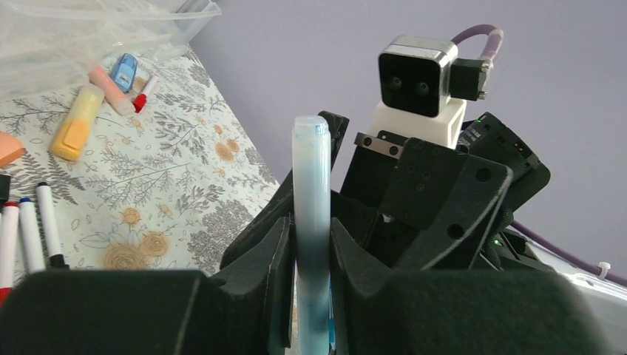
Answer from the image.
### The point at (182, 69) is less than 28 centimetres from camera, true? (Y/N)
N.

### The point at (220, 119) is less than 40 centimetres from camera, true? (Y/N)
N.

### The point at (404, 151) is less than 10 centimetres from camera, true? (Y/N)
N.

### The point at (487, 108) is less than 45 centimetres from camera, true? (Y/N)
N.

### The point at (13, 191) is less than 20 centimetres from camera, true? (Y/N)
N.

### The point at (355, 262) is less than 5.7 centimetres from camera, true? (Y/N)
N.

